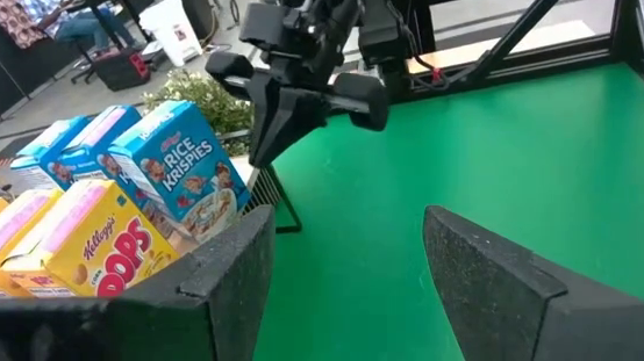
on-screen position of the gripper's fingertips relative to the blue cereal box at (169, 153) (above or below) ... below
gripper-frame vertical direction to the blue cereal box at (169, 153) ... down
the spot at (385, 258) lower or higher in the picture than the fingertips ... lower
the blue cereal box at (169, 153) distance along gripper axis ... 196 mm
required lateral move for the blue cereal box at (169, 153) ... left
